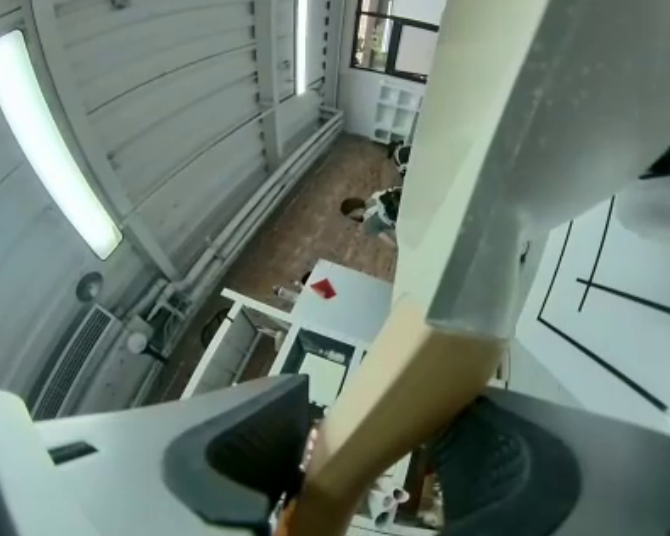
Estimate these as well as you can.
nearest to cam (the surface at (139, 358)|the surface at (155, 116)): surface at (155, 116)
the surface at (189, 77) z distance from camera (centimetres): 162
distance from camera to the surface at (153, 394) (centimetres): 191
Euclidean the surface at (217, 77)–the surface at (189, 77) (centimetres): 34
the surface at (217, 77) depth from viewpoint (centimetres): 188
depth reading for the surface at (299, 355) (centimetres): 184
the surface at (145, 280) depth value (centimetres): 203
